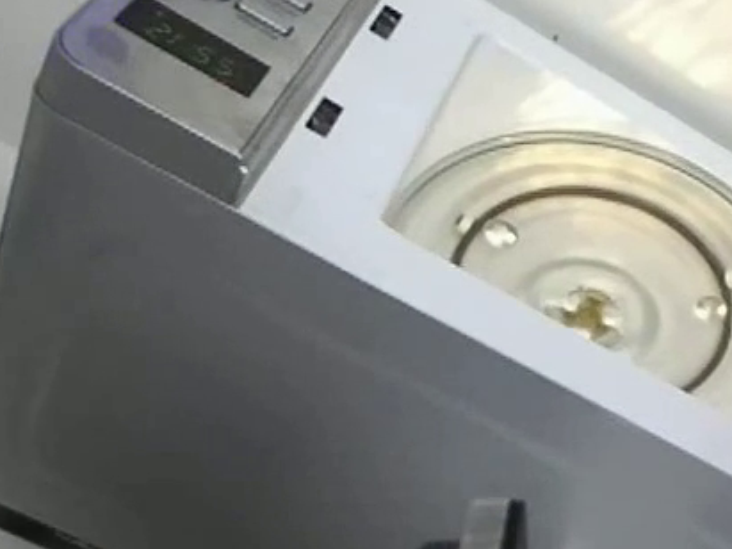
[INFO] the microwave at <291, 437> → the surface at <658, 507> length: 0.167 m
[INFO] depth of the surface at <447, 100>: 0.671 m
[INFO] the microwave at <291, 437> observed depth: 0.560 m
